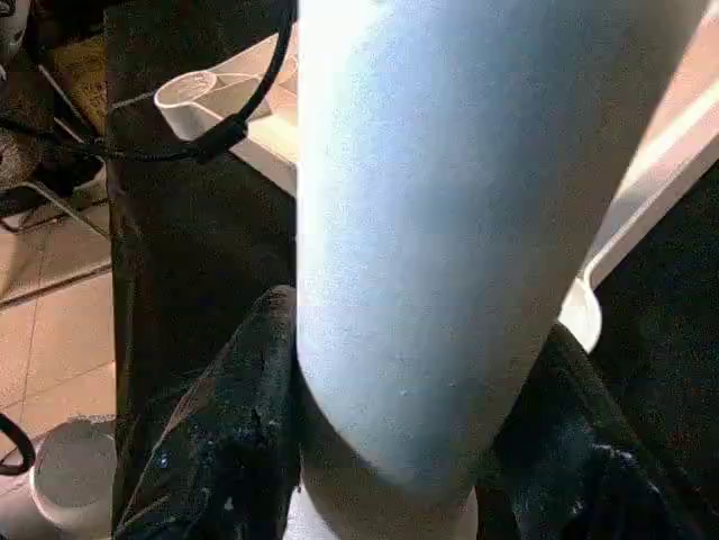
depth to the socket at pixel x=201, y=90	0.357 meters
larger camera distance the tube at pixel x=451, y=214 or the spot at x=540, y=426	the spot at x=540, y=426
measured depth of the spot at x=221, y=415	0.066 meters
the spot at x=461, y=357 z distance from camera	0.062 meters
deeper object, the spot at x=289, y=261 vs the spot at x=563, y=404	the spot at x=289, y=261
